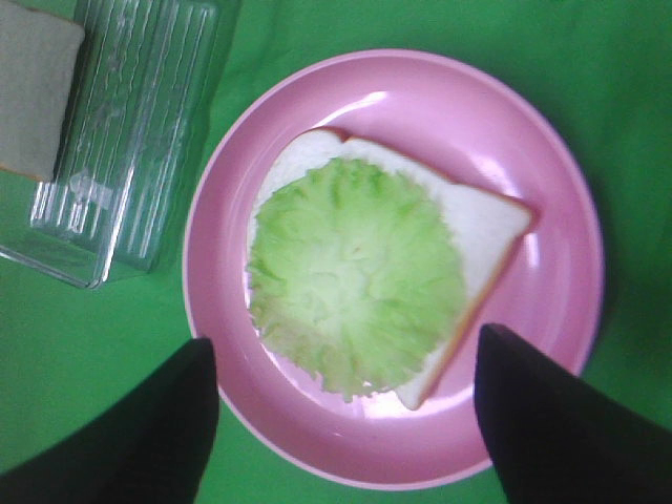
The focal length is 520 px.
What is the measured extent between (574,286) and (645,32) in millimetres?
119

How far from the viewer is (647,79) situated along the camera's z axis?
236 mm

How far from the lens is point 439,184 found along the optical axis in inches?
9.55

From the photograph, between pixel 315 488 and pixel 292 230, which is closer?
pixel 292 230

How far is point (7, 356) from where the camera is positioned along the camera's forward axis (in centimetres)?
38.9

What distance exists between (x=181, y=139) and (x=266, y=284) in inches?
4.67

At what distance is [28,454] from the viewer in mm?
379

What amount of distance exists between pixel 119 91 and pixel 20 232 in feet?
0.43

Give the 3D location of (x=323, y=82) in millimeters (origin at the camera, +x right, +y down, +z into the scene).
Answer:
(-7, -78, 271)

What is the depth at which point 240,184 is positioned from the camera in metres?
0.30

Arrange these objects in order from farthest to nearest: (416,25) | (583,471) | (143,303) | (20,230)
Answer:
(20,230) > (143,303) > (416,25) > (583,471)

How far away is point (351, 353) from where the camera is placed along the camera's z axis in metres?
0.26

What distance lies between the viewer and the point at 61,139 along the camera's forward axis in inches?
14.59

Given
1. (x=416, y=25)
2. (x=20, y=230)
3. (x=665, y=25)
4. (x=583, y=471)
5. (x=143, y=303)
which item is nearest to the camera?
(x=583, y=471)

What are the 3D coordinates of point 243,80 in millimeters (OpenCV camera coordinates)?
(-56, -92, 316)

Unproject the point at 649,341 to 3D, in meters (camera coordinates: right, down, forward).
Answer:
(0.138, 0.048, 0.233)

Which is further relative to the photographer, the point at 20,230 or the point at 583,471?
the point at 20,230

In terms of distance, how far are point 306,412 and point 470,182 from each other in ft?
0.49

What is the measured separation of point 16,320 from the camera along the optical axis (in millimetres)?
387

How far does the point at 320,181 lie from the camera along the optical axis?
0.866 ft

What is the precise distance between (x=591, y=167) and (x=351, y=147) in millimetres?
112

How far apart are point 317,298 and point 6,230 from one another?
0.27 m

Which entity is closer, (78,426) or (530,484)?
(530,484)
